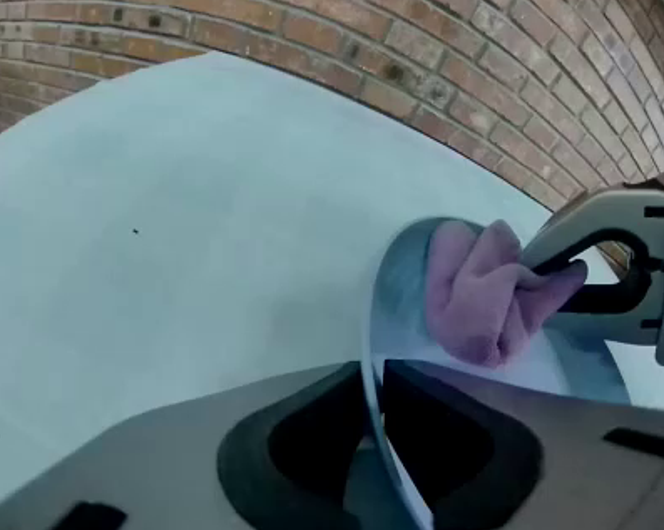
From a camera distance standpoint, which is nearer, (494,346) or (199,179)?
(494,346)

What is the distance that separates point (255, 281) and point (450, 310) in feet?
0.36

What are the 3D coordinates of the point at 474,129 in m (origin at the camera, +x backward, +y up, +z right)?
(-0.439, 0.289, 0.300)

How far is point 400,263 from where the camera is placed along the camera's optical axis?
14.6 centimetres

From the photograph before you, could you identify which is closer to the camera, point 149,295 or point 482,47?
point 149,295

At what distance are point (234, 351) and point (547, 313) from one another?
0.563ft

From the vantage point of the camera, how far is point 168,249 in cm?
12.9

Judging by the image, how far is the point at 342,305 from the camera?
15.0cm

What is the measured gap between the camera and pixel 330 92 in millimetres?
409

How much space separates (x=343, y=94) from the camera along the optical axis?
0.42 meters

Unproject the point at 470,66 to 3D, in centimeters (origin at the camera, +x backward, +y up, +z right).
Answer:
(-34.6, 37.8, 25.5)

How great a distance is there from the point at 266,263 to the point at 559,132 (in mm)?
692

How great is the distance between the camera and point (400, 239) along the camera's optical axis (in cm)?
14.4

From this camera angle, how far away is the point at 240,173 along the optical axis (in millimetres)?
187

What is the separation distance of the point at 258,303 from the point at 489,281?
0.12 meters

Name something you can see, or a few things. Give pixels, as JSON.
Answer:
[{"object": "plate", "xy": [571, 372]}]

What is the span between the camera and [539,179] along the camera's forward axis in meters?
0.50

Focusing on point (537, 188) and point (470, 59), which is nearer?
point (470, 59)
